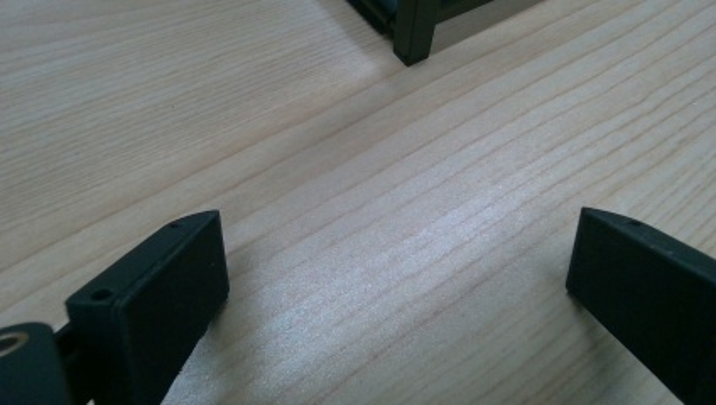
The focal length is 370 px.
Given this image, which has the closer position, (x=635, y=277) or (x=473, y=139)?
(x=635, y=277)

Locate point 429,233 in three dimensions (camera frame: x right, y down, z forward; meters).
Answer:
(0.028, 0.012, 0.144)

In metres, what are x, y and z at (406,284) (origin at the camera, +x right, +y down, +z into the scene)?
(0.018, 0.030, 0.135)

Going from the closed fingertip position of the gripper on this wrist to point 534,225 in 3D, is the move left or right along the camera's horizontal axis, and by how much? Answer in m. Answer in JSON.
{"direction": "right", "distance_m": 0.061}

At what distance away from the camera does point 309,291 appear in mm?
133

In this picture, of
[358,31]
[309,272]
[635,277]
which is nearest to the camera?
[635,277]

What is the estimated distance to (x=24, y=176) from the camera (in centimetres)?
15.4

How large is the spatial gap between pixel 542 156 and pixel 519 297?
0.066 metres

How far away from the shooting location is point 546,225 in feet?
0.478

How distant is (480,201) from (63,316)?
6.33 inches

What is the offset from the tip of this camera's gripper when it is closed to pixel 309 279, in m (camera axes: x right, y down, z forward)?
(-0.027, 0.021, 0.022)

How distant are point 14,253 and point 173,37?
124mm

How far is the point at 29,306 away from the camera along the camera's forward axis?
0.130 metres

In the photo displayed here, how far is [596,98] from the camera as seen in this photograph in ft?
0.578

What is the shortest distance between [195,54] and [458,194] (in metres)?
0.149

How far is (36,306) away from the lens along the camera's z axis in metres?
0.130

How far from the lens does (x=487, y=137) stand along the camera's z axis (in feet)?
0.541

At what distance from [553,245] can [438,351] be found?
0.062 m

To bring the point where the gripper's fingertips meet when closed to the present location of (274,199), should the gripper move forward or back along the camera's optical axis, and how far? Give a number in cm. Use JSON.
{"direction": "forward", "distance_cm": 3.6}

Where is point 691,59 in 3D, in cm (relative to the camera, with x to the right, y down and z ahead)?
(17.3, -7.4, 19.0)

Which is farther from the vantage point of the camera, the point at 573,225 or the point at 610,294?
the point at 573,225

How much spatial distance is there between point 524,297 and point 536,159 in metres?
0.063

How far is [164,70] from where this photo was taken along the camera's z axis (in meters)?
0.182

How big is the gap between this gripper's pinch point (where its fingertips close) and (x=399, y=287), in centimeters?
3.2

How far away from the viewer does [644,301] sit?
0.266 ft

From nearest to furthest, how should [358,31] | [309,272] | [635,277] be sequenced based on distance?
[635,277]
[309,272]
[358,31]
